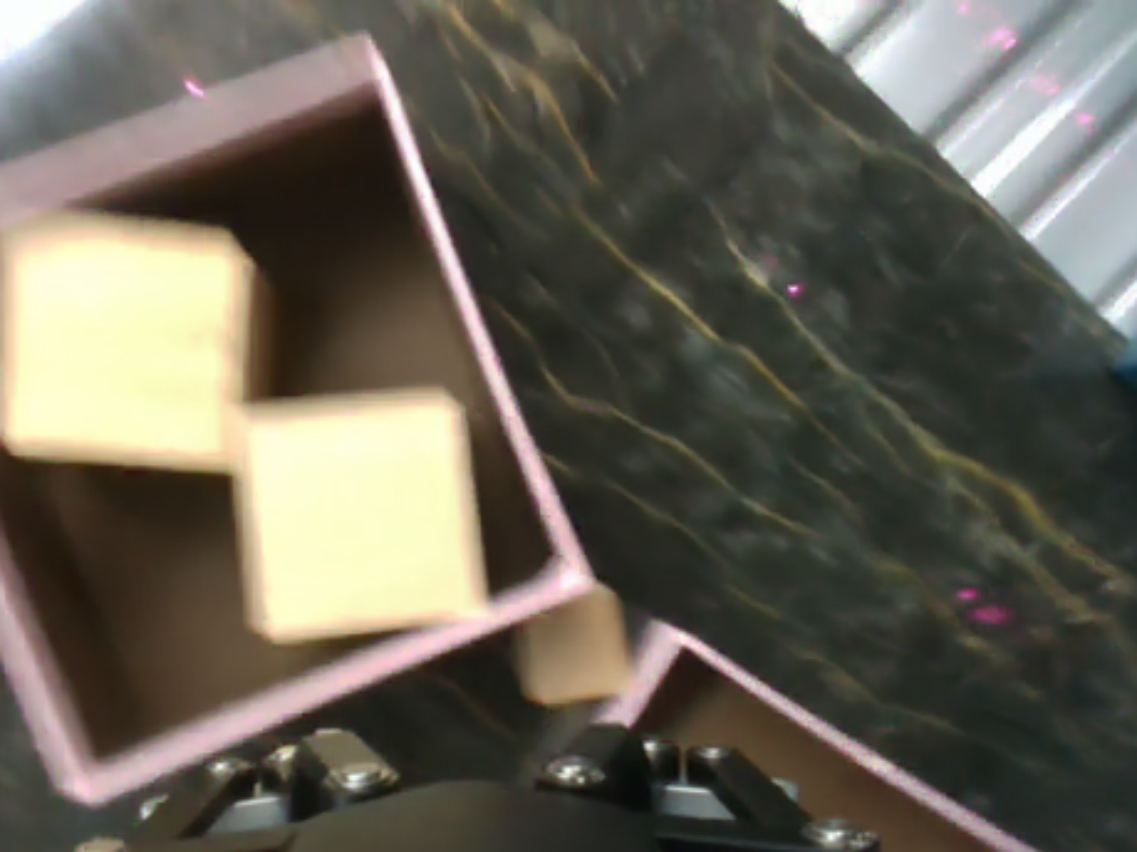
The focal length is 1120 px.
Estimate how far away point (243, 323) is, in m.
0.308
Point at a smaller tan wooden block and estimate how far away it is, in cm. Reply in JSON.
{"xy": [357, 484], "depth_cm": 30.2}
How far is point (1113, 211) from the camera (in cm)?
38.2
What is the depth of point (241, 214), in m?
0.357
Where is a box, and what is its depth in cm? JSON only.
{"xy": [278, 159], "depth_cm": 33.5}
